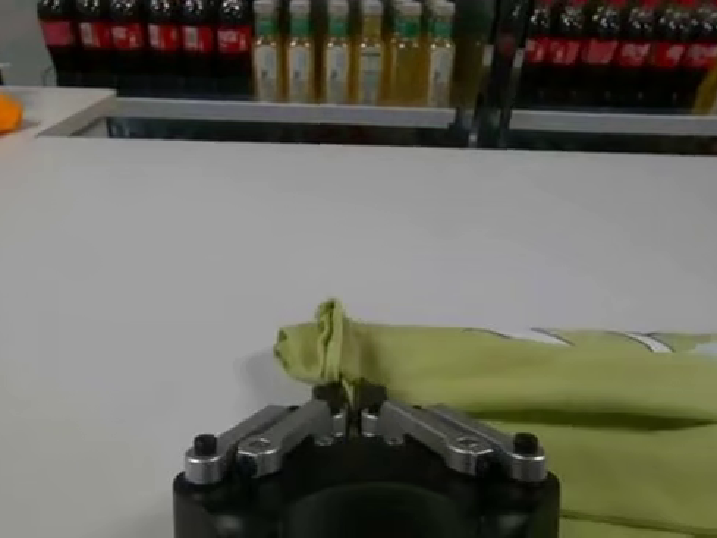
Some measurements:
Operator: Can you tell if point 60,298 is more than 0.2 m away from the camera? Answer in JSON.
Robot: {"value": true}
Operator: Tell me how far into the scene the cloth at 327,339 sits, measured from the camera. Answer in metres. Round it. Answer in JSON.
Robot: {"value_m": 0.26}
Operator: Compute the depth of point 313,317 in camera coordinates. Answer in metres. Round it. Answer in JSON.
Robot: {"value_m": 0.28}
Operator: Given point 74,289 and point 162,505, return the one farther from the camera. Answer in JSON.
Robot: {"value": "point 74,289"}
